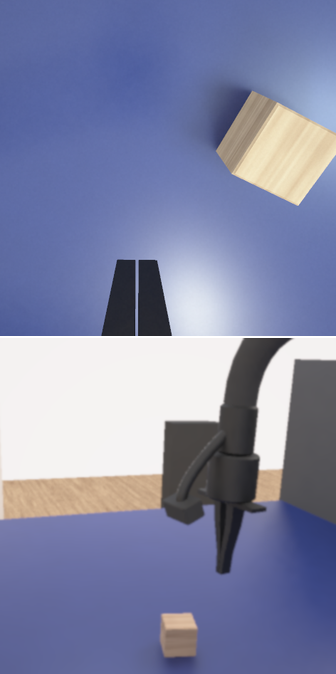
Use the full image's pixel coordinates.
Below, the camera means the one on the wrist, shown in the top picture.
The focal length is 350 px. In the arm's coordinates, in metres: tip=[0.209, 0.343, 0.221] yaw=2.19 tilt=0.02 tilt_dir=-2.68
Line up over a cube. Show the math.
Cube: pixel (278, 148)
Where the gripper would land: (137, 136)
Gap right in the image ≈ 0.081 m
Gap up in the image ≈ 0.006 m (measured parallel to the ground, though from here the point appears below the landing spot)
Image right, in the arm's axes = (cos(yaw), sin(yaw)) = (cos(2.19), sin(2.19)) = (-0.580, 0.814)
Image up, in the arm's axes = (-sin(yaw), cos(yaw)) = (-0.814, -0.580)
Move = gap right × image right + gap up × image up = 0.081 × (-0.580, 0.814) + 0.006 × (-0.814, -0.580) = (-0.052, 0.062) m
New position = tip + move = (0.209, 0.343) + (-0.052, 0.062) = (0.157, 0.405) m
Distance to move = √((-0.052)² + 0.062²) = 0.081 m
Already lined up (within 0.02 m)? 0.081 ≥ 0.02, so no
